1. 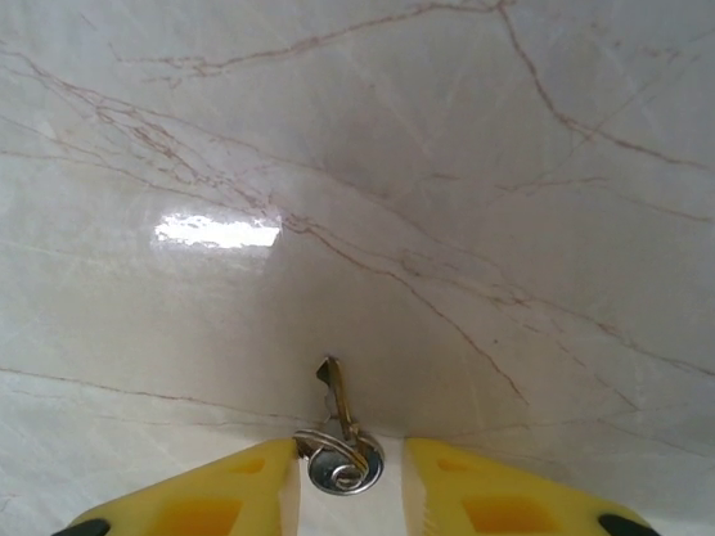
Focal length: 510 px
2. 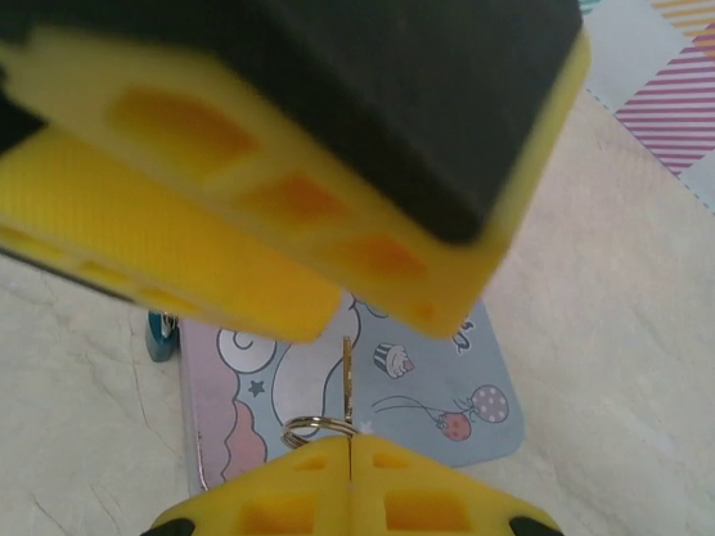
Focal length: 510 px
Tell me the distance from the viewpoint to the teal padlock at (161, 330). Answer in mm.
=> 217
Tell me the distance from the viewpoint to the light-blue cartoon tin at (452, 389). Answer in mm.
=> 201
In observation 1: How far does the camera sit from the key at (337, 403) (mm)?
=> 87
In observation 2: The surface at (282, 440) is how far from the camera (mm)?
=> 166
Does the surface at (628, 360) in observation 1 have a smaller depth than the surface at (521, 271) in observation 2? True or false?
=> True
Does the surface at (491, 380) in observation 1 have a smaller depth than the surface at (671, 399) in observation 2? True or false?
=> True
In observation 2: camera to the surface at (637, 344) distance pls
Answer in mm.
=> 361
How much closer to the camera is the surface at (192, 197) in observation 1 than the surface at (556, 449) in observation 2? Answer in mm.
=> 221
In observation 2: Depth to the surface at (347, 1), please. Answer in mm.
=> 32
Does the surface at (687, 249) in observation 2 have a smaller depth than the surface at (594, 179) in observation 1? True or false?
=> False
